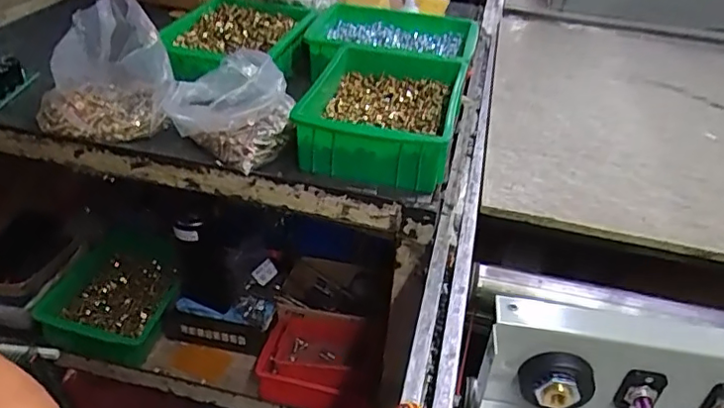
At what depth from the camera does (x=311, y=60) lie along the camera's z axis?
0.836m

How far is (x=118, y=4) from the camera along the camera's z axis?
2.350ft

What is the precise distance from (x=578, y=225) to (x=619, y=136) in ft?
0.777

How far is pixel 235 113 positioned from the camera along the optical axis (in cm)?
61.6

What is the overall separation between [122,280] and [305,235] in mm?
339

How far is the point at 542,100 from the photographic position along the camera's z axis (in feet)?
2.806

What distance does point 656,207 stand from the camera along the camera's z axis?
65.4 centimetres

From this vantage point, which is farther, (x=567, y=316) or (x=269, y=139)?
(x=269, y=139)

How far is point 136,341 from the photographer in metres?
0.904

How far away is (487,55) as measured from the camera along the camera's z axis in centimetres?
103.1

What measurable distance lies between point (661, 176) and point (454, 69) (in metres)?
0.284

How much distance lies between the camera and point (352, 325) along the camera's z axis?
899mm

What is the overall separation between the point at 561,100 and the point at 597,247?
26.8 centimetres

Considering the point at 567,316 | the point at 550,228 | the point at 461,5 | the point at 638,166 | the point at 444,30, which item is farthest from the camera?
the point at 461,5

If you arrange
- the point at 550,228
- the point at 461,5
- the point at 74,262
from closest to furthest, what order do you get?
the point at 550,228 → the point at 74,262 → the point at 461,5

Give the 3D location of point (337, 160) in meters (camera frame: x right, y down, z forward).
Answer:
(-0.028, -0.049, 0.664)

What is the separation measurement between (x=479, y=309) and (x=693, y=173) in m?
0.349

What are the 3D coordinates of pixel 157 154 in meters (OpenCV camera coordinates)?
(-0.237, -0.057, 0.676)

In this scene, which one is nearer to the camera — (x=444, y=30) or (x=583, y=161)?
(x=583, y=161)

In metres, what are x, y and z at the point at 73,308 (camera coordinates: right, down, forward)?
(-0.466, 0.169, 0.941)

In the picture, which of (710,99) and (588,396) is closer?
(588,396)

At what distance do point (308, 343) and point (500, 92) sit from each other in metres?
0.492

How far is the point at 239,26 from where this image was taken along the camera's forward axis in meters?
0.872
